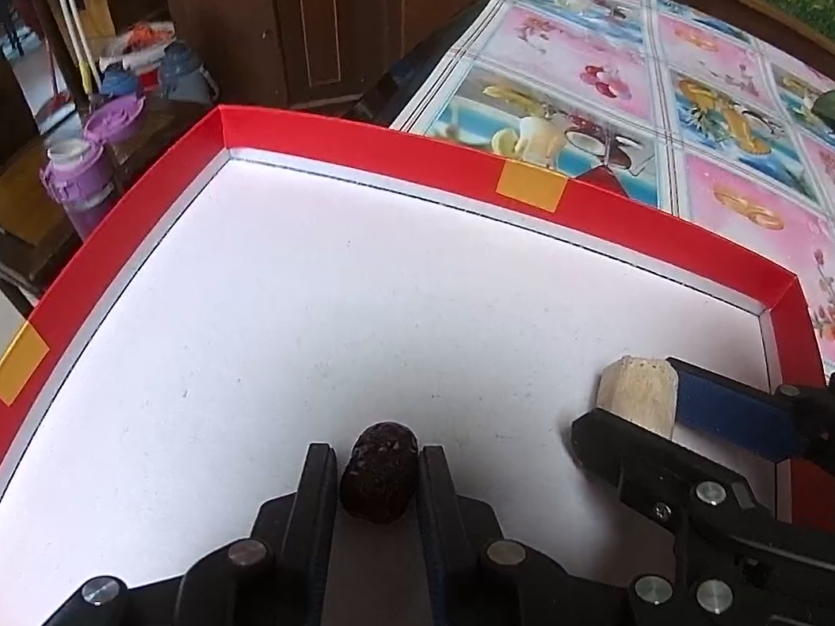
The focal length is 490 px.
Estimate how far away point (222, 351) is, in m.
0.154
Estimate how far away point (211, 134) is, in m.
0.189
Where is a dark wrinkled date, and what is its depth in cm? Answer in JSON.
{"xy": [379, 481], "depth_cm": 11.5}
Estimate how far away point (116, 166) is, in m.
0.387
